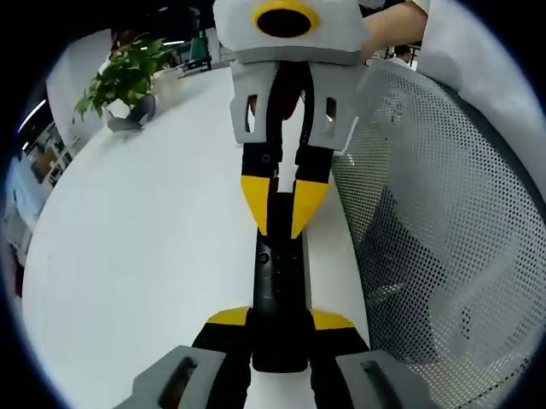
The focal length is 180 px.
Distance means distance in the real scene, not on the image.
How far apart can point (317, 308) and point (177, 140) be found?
0.348m

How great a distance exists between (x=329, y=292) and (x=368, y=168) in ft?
0.483

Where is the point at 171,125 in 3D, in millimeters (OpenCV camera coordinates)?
(-260, -219, 323)

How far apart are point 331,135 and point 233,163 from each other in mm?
159

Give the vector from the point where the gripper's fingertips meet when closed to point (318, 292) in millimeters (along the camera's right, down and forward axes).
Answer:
(33, 10, 12)

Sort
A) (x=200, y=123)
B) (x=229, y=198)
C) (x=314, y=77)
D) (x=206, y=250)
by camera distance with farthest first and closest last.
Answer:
(x=200, y=123)
(x=229, y=198)
(x=206, y=250)
(x=314, y=77)

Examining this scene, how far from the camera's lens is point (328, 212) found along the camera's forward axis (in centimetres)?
18.1

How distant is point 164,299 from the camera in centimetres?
12.8

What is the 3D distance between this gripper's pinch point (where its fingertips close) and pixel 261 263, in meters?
0.022

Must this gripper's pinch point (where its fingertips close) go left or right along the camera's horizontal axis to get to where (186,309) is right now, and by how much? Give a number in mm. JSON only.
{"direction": "left", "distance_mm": 80}

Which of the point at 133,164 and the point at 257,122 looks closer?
the point at 257,122

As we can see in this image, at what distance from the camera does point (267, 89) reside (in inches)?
3.63

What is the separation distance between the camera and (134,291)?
0.127 m

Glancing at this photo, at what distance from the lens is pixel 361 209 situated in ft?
0.616

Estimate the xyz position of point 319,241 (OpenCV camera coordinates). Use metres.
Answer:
(0.035, 0.021, 0.163)

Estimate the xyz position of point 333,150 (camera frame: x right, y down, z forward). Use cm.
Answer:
(3.2, -4.3, 10.5)

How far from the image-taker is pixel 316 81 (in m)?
0.085

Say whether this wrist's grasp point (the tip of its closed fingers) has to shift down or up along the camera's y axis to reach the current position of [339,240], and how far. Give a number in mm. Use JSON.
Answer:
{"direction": "up", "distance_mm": 30}

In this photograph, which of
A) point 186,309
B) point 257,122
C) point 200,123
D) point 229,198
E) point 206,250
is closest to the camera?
point 257,122

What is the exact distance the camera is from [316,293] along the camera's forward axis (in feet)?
0.447

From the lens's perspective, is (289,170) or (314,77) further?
(289,170)

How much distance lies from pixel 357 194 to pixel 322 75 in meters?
0.144

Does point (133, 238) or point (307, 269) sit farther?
point (133, 238)

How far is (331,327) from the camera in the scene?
0.259 feet

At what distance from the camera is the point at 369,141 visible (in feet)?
0.633

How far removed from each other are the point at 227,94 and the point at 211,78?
0.423 m

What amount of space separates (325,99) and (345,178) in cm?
13.6
